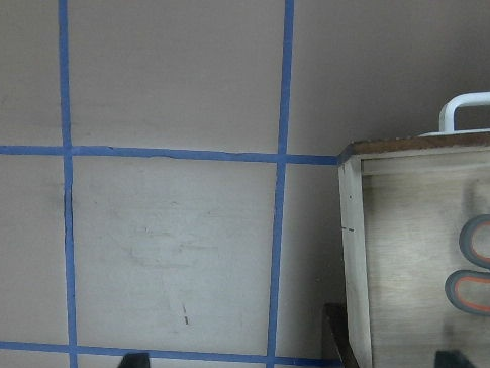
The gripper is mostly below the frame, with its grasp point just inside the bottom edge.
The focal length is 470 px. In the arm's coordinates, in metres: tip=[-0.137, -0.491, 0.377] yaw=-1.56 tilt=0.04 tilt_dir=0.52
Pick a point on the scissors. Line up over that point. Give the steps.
Scissors: at (476, 292)
Going straight down, the gripper lands at: (283, 217)
Error right in the picture: about 0.168 m
Error up in the picture: about -0.053 m
Picture right, in the arm's axes = (cos(yaw), sin(yaw)) = (cos(-1.56), sin(-1.56)) = (0.011, -1.000)
Picture up, in the arm's axes = (-sin(yaw), cos(yaw)) = (1.000, 0.011)
Move = error right * picture right + error up * picture up = 0.168 * (0.011, -1.000) + (-0.053) * (1.000, 0.011) = (-0.051, -0.169) m
Target = tip + move = (-0.137, -0.491) + (-0.051, -0.169) = (-0.188, -0.660) m
Length of the move = sqrt((-0.051)^2 + (-0.169)^2) = 0.177 m
Lined up to begin with (within 0.02 m)? 0.177 >= 0.02, so no
